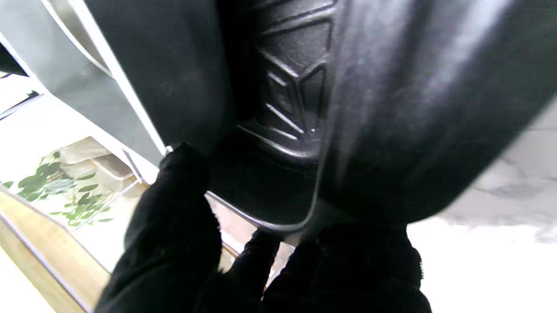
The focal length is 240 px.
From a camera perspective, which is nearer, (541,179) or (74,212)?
(541,179)

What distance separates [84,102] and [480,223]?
1.063 feet

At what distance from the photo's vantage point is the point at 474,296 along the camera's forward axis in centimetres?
16.6

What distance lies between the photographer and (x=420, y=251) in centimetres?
16.7

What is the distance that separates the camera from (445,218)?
0.448ft

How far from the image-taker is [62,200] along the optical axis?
0.771m

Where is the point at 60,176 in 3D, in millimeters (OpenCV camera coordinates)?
(-747, 36, 824)

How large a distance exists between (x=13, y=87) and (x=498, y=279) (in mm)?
1210

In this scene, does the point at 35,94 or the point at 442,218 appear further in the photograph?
the point at 35,94

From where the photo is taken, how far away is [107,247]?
0.703 m

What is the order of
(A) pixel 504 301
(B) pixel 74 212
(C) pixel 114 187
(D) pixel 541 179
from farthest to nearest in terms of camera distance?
(C) pixel 114 187 → (B) pixel 74 212 → (A) pixel 504 301 → (D) pixel 541 179

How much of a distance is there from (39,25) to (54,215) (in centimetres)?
74.0

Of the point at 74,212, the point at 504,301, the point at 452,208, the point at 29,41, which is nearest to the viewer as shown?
the point at 452,208

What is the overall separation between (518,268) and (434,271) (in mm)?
52

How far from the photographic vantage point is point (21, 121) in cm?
82.1

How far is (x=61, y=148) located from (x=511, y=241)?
1225mm

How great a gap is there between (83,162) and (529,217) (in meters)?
1.134

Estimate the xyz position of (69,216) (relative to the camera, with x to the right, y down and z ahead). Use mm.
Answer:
(-642, 158, 741)

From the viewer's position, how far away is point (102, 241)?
2.338ft

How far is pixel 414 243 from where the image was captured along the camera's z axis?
166 millimetres

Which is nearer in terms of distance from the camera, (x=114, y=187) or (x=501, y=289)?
(x=501, y=289)

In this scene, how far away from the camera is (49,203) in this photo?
2.481ft

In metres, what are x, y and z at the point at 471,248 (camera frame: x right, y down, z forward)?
(0.117, 0.048, 0.139)
